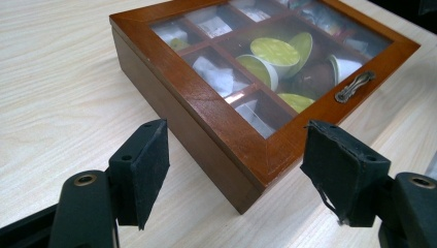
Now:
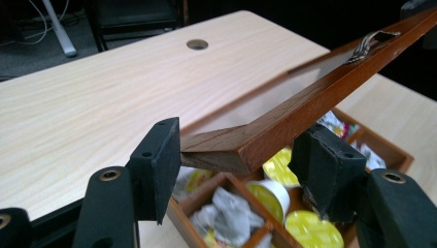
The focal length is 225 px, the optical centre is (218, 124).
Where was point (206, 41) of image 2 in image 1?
out of view
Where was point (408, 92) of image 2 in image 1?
[406, 22]
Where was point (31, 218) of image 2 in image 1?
out of view
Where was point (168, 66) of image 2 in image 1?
out of view
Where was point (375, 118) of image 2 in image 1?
hidden
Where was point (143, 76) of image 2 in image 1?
out of view
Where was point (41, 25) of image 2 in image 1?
out of view
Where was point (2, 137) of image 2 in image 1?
out of view
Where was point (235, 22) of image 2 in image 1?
out of view
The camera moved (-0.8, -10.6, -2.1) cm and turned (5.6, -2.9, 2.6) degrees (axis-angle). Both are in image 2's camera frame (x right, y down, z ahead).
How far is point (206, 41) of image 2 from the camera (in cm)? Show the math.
In image 1: out of view, so can't triangulate
Estimated depth ≈ 52.0 cm
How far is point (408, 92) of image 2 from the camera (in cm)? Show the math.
In image 1: (406, 22)
Lens distortion: small
Corrected for the turn = (406, 22) rotated by (-5.6, 2.9, -2.6) degrees = (413, 35)
Disparity in y = 35 − 92 = -57 px
Pixels from centre = 35 − 124 = -89 px
Depth = (focal length × move down − pixels from centre × move ahead) ÷ disparity = (225 × (-10.6) − (-89) × (-2.1)) ÷ (-57) = (-2385 − 186.9) ÷ (-57) = -2571.9 ÷ (-57) = 45.1 cm
